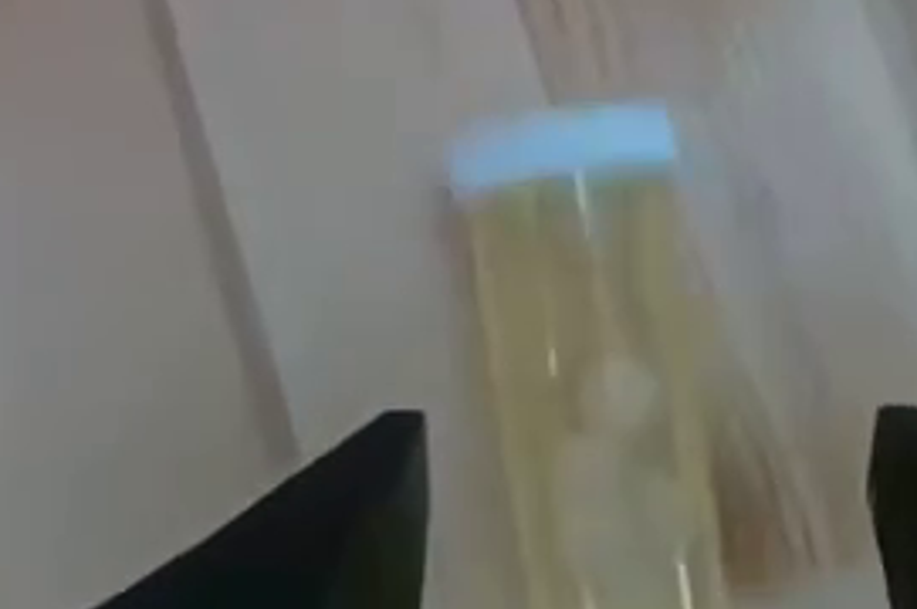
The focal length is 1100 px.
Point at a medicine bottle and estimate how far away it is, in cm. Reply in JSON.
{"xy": [600, 441], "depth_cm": 13.9}
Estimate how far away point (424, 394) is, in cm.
14.0
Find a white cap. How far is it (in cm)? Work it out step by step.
Position in the image: (563, 153)
Edges: (451, 164), (675, 128)
Span in the image = sqrt((675 - 451)^2 + (164 - 128)^2) = 227 px
Physical span: about 2.9 cm
Distance from the camera = focal length * physical span / span in the image = 1100 * 2.9 / 227 = 14.1 cm
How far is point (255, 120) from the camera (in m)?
0.144
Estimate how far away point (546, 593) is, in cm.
13.8
